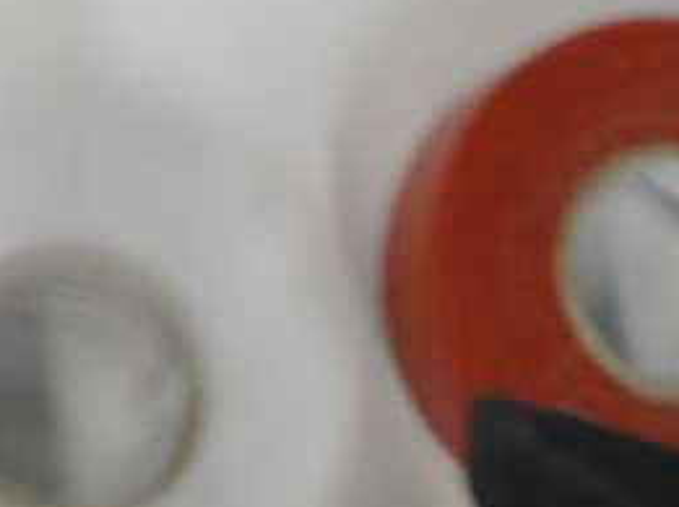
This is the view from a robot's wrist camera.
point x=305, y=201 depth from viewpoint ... 253 mm
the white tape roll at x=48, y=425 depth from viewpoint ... 229 mm
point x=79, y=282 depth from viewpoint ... 234 mm
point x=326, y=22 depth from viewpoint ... 259 mm
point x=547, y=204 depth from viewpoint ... 243 mm
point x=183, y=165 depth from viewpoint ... 247 mm
